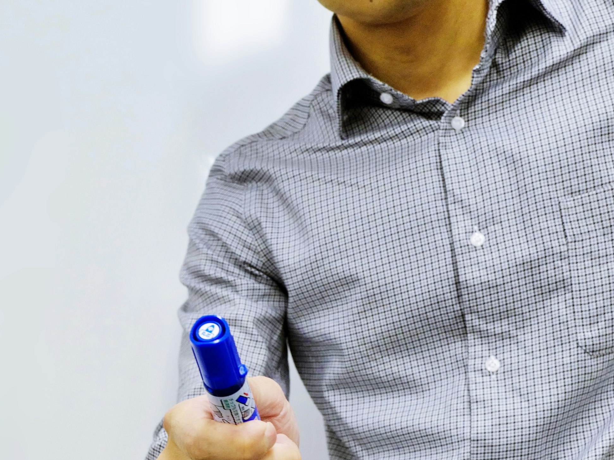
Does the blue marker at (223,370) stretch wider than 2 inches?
no
